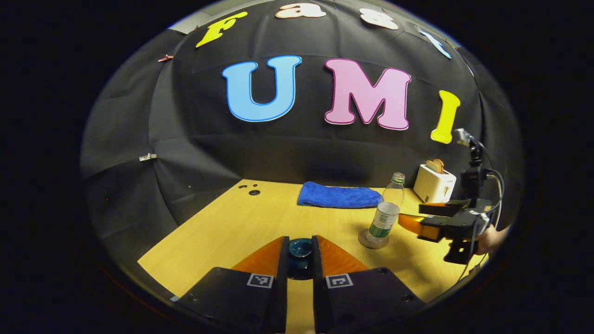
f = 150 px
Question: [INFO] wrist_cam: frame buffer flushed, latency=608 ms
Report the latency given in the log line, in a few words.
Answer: 608 ms

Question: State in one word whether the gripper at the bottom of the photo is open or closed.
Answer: Closed

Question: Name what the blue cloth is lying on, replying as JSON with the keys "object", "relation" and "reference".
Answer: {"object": "blue cloth", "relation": "on", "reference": "wooden table"}

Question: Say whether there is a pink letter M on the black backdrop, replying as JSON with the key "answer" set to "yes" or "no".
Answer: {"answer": "yes"}

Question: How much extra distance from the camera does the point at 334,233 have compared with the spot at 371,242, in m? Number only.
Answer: 0.06

